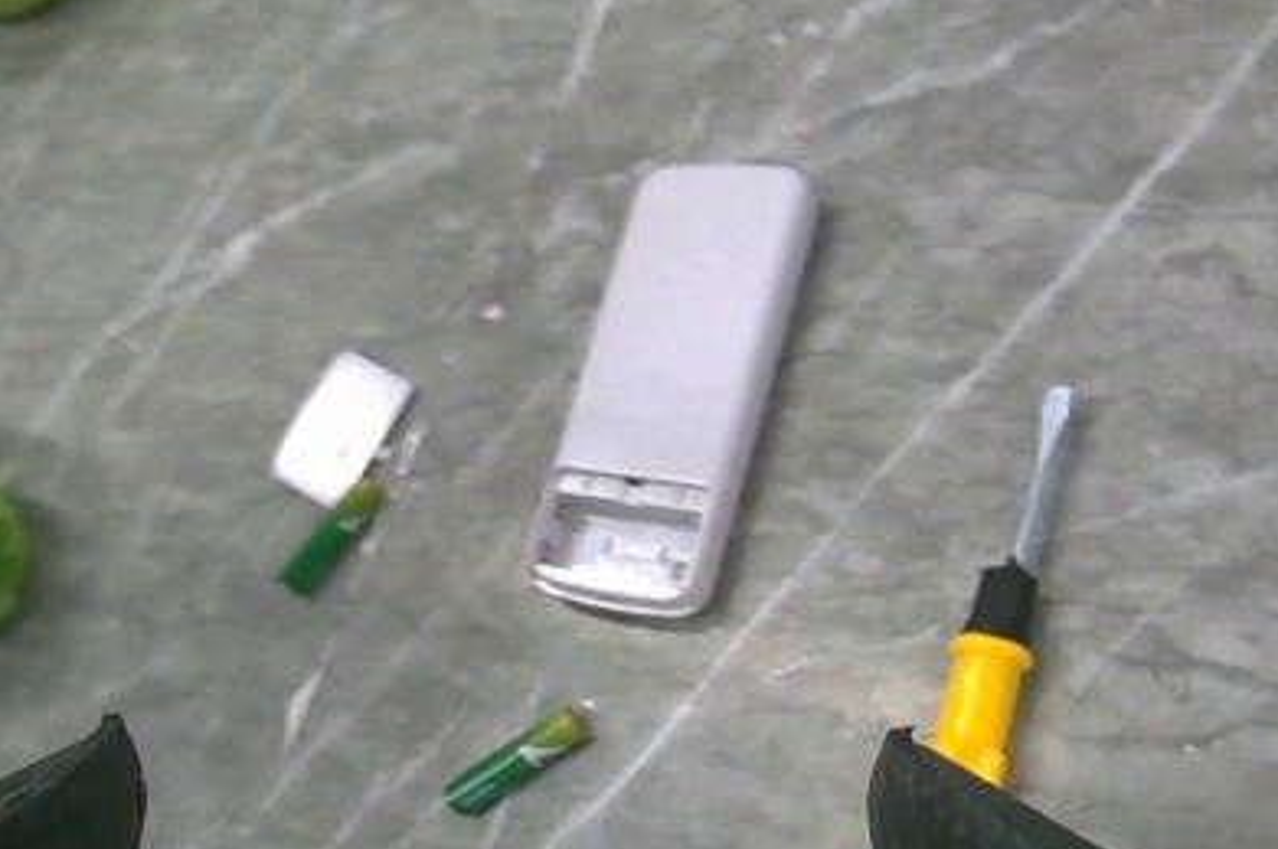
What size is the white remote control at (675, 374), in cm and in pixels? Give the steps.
True span ≈ 13.3 cm
Edges: (610, 609), (733, 169)
Apparent span = sqrt((733 - 610)^2 + (609 - 169)^2) = 457 px
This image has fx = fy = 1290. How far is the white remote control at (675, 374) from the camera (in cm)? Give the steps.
Distance from the camera = focal length * true span / apparent span = 1290 * 13.3 / 457 = 37.5 cm
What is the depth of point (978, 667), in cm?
29.8
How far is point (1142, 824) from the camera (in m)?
0.287
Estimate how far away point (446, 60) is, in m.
0.458
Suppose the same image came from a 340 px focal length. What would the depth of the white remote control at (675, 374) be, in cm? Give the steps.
Distance from the camera = focal length * true span / apparent span = 340 * 13.3 / 457 = 9.9 cm
